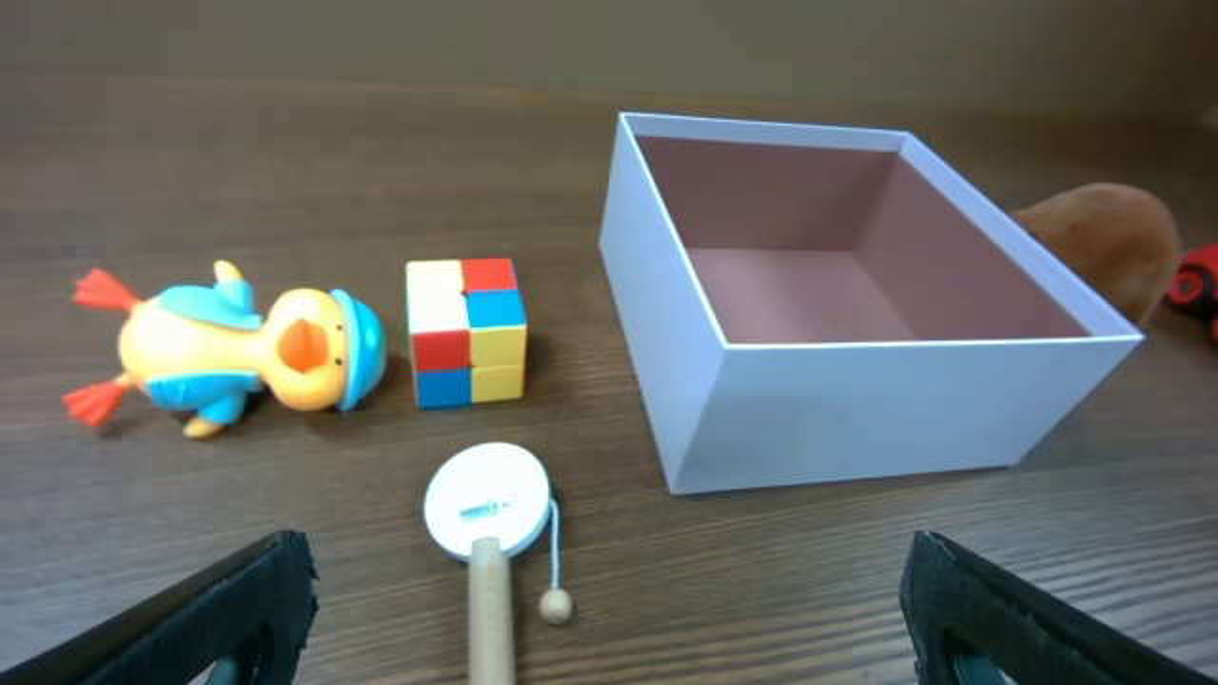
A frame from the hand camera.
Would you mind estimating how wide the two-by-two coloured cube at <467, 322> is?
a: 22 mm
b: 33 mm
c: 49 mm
c
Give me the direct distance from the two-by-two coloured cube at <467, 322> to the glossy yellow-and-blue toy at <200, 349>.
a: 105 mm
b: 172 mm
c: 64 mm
a
